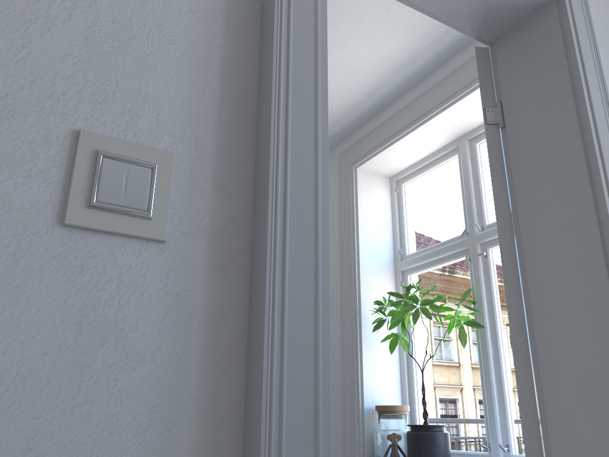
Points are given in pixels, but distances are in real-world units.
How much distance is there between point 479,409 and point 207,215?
2.55m

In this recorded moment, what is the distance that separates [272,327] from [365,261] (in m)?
2.81

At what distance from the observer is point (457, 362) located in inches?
119

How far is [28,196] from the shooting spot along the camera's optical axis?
2.01ft

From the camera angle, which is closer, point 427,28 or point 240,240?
point 240,240

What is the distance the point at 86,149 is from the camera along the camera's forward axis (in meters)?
0.66

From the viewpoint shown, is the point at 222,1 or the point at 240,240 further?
the point at 222,1

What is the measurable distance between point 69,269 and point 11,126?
18 cm

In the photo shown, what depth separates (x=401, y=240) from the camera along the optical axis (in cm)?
360

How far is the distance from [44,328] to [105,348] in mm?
70

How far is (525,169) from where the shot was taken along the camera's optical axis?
1394 millimetres

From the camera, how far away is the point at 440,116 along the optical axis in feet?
9.90

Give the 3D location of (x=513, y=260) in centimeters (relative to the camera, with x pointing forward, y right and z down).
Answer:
(137, 54, 7)

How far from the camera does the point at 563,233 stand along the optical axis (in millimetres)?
1265

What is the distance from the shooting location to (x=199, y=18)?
815 millimetres

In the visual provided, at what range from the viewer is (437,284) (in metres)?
3.26

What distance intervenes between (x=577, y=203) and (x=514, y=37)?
0.56 m

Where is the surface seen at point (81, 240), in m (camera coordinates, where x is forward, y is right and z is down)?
(0.63, -0.27, 0.01)

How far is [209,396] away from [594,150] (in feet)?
3.51

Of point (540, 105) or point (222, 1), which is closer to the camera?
point (222, 1)

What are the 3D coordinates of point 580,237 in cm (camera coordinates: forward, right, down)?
(122, 64, 1)

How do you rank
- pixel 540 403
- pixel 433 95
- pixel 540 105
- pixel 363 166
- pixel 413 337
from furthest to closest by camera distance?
pixel 363 166
pixel 413 337
pixel 433 95
pixel 540 105
pixel 540 403

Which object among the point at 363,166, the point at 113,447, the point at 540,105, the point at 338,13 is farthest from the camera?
the point at 363,166
